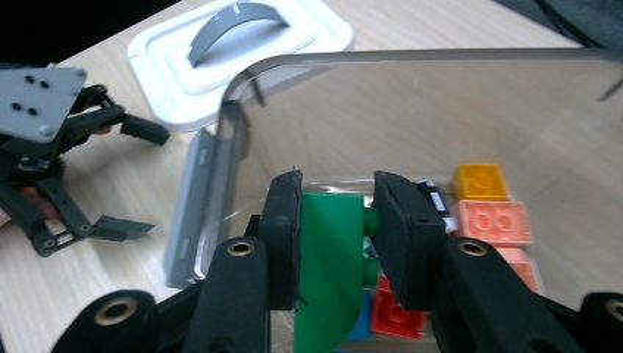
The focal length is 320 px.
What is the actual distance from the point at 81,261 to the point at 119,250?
32mm

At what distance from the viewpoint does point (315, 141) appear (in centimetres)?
24.3

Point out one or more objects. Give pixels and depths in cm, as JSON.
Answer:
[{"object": "orange bricks", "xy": [491, 221], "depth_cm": 23.7}, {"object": "green brick", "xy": [328, 250], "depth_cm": 9.4}, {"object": "red brick", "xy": [393, 312], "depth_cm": 20.6}]

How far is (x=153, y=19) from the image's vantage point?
403 millimetres

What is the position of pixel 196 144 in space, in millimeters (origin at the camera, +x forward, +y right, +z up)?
(176, -63, 17)

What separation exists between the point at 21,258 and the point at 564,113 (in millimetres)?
427

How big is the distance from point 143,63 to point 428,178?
1.083 feet

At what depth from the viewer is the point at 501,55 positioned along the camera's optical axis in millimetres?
179

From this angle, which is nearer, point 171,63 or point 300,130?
point 300,130

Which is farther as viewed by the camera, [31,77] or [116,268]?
[116,268]

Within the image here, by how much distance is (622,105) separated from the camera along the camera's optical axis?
17.8 cm

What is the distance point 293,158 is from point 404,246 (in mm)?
182

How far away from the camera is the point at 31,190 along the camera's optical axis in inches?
8.75

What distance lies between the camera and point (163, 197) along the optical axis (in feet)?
0.957

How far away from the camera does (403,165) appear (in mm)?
279

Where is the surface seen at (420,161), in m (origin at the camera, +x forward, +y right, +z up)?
(0.271, 0.094, 0.013)

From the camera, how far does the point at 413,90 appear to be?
201mm

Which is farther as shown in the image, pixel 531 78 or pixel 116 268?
pixel 116 268
